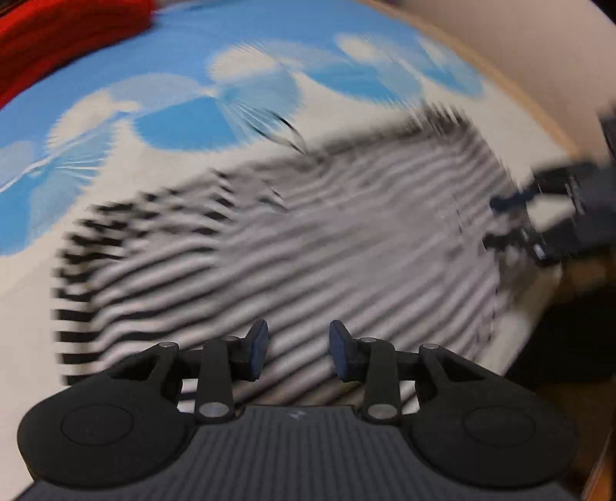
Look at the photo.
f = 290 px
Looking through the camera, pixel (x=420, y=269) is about 0.27 m away.
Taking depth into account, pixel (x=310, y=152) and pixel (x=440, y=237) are 0.18 m apart.
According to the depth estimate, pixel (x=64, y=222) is 0.25 m from the camera.
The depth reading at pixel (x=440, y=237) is 0.29 m.
